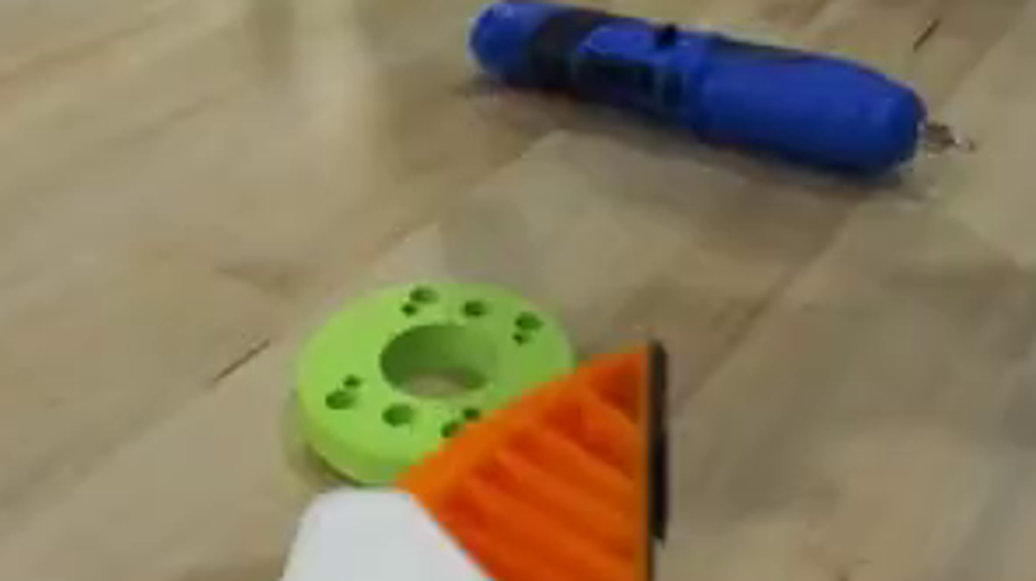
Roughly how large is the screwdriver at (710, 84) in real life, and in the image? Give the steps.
True size ~ 23.1 cm
Edge pixels: (475, 30), (962, 143)
Apparent size = sqrt((962 - 475)**2 + (143 - 30)**2) = 500 px
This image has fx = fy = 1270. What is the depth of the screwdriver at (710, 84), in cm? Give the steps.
Depth = focal length * true size / apparent size = 1270 * 23.1 / 500 = 58.7 cm
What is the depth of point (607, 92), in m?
0.572
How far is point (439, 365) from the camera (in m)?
0.429
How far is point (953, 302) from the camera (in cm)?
49.5
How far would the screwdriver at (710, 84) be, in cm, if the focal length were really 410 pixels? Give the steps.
Depth = focal length * true size / apparent size = 410 * 23.1 / 500 = 18.9 cm
